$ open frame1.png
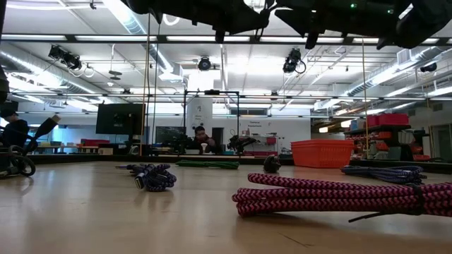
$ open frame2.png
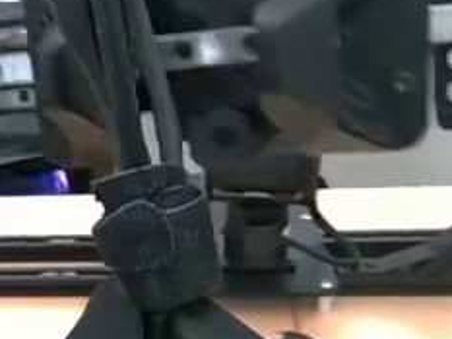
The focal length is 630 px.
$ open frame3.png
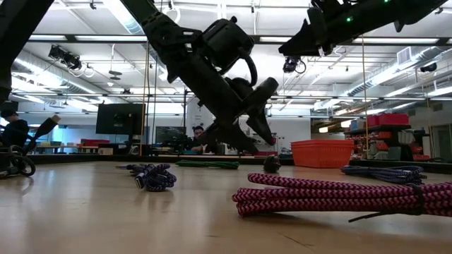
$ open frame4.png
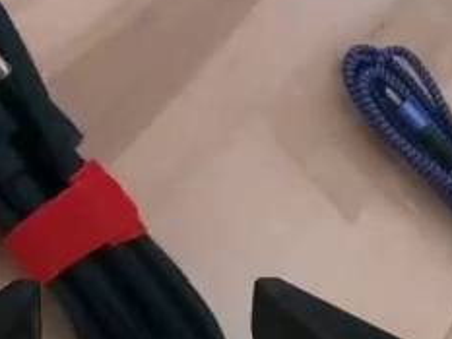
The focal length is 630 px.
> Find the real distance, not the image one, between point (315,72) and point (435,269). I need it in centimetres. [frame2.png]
47.1 cm
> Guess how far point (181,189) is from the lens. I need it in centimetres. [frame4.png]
17.8 cm
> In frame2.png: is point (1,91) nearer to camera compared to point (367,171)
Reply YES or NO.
YES
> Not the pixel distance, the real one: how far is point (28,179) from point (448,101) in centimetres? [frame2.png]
112.3 cm
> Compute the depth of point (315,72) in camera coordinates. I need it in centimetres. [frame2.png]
13.3 cm
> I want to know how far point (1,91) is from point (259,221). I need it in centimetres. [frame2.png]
36.9 cm
